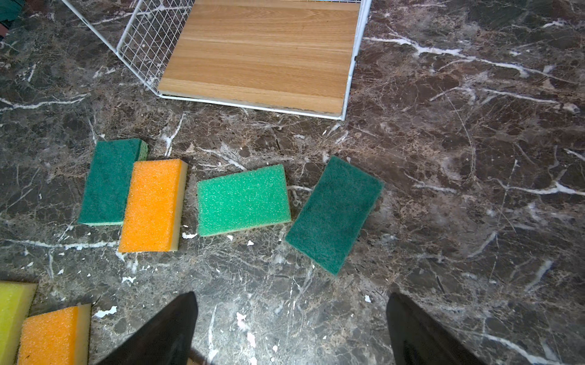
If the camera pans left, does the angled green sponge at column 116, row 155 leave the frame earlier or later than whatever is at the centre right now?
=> later
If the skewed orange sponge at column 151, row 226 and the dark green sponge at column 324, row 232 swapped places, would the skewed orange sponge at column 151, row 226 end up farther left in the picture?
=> no
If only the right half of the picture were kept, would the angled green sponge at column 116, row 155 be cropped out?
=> yes
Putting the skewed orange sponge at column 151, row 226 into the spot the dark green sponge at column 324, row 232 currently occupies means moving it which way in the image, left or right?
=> right
